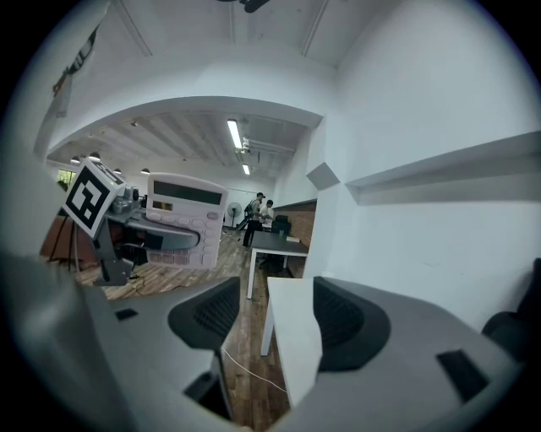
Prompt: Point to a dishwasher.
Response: can't see any dishwasher

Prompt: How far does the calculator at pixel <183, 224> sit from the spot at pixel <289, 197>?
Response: 2.9 m

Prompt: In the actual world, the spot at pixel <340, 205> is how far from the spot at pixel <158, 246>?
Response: 1.0 m

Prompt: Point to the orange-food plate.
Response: no orange-food plate in view

